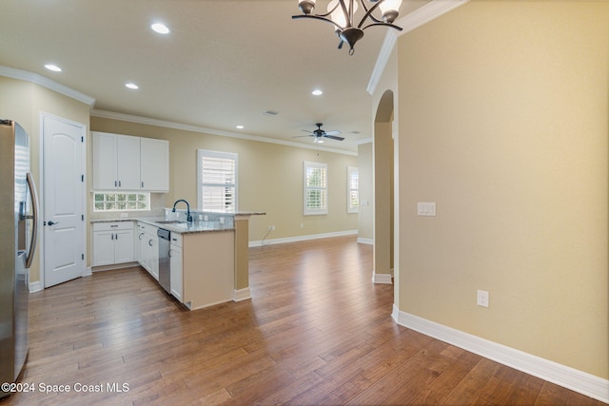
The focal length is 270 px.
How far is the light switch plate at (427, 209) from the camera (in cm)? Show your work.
Edge pixels: (416, 209), (436, 209)
Real size ≈ 17.4 cm
Size in pixels = 436 − 416 = 20 px
Distance from the camera = focal length × real size / size in pixels = 270 × 17.4 / 20 = 234.9 cm
